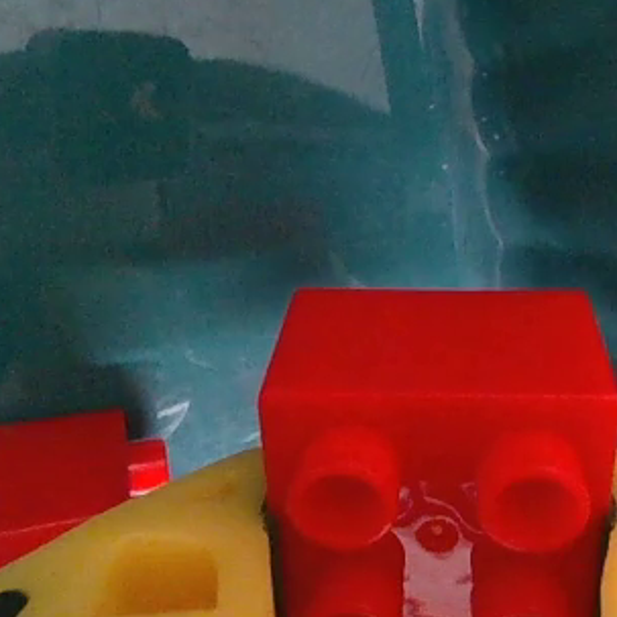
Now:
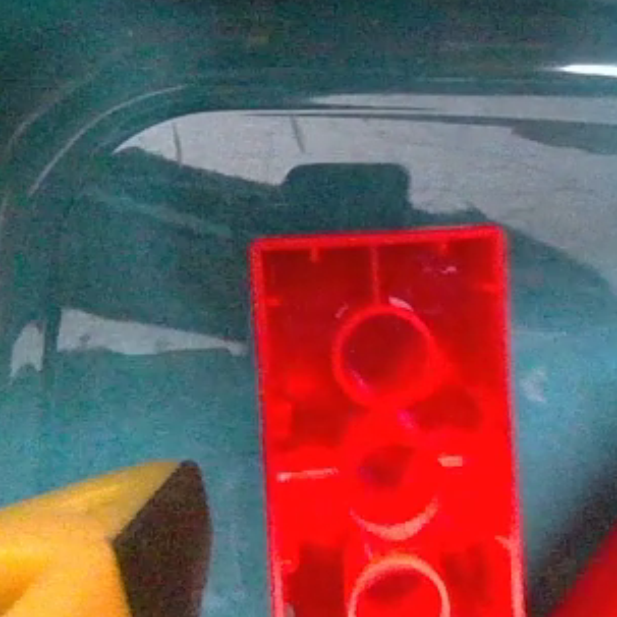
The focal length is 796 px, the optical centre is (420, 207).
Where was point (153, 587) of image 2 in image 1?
on the gripper
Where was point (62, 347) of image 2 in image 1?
out of view
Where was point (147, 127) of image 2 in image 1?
out of view
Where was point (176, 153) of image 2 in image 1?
out of view
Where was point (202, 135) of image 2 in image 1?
out of view
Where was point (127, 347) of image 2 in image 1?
out of view
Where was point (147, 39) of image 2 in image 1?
out of view
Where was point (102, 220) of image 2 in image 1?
out of view
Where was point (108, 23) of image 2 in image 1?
out of view
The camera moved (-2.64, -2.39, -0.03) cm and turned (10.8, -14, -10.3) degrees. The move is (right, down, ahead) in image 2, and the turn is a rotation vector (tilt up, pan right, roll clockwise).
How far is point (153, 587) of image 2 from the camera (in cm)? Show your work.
In image 1: it moves with the camera, so can't triangulate
Estimated depth ≈ 7.8 cm
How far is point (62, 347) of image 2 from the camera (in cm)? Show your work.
In image 1: out of view, so can't triangulate
Estimated depth ≈ 11.3 cm
